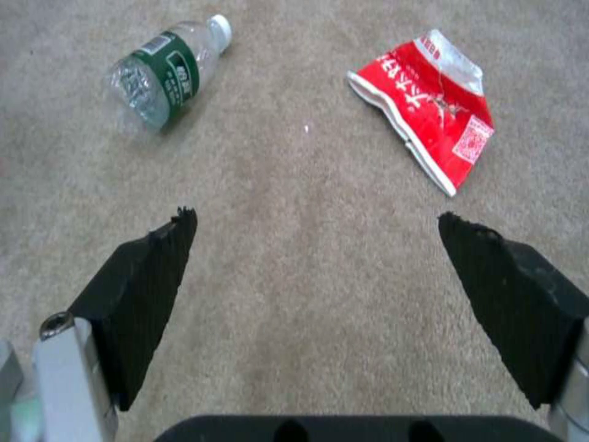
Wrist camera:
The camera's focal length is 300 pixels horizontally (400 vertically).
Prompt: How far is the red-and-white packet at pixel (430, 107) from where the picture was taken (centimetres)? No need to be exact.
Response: approximately 35 centimetres

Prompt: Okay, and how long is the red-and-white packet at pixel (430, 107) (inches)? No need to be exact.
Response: approximately 6 inches

